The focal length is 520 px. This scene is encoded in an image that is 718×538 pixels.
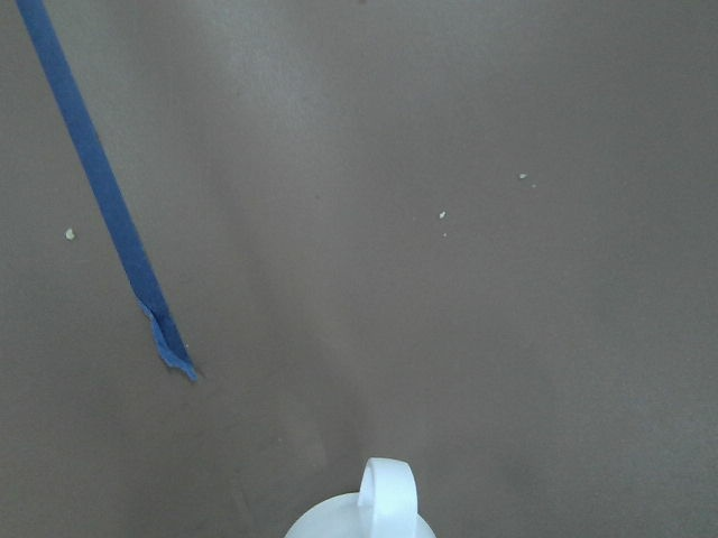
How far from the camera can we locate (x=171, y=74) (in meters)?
0.206

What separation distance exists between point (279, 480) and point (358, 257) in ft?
0.303

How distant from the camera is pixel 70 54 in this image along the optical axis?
0.668 feet

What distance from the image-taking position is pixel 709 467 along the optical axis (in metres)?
0.212

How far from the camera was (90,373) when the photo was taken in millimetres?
201

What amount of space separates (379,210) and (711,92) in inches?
5.85

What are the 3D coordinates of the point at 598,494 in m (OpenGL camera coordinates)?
(0.096, -0.090, -0.209)

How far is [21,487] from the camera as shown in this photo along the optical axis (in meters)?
0.199

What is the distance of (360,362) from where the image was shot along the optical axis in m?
0.206

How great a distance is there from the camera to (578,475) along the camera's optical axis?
0.686ft

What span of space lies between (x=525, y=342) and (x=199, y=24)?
0.182 meters

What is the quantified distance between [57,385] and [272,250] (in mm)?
97

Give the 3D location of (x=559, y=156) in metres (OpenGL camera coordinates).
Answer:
(0.082, 0.047, -0.213)

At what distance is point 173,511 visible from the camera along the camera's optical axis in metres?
0.201

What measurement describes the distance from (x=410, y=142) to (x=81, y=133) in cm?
12.9

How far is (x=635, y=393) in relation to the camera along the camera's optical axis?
21.2cm

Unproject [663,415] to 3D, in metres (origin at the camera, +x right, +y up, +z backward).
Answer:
(0.124, -0.058, -0.212)

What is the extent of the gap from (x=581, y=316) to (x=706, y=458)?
3.08 inches
